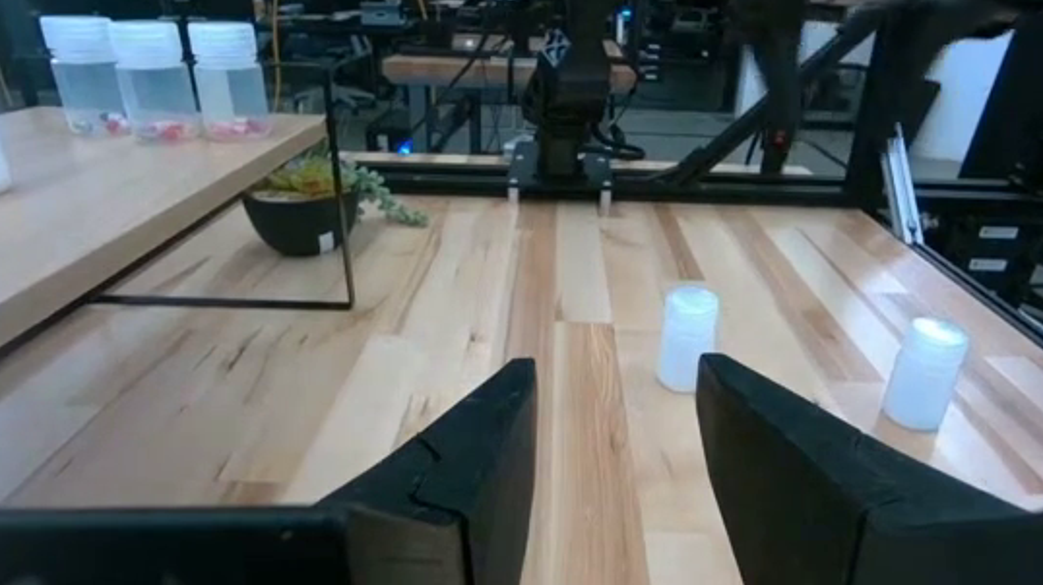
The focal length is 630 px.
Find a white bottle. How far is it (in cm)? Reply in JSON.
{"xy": [76, 33], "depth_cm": 34.2}
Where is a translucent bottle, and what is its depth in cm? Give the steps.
Pixel: (231, 95)
Edge pixels: (198, 85), (263, 73)
Apparent size = sqrt((263 - 198)**2 + (85 - 73)**2) = 66 px
Actual size ~ 3.7 cm
Distance = focal length * actual size / apparent size = 630 * 3.7 / 66 = 35.3 cm
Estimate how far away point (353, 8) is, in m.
3.641
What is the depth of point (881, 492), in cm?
6.1
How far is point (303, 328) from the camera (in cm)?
46.1
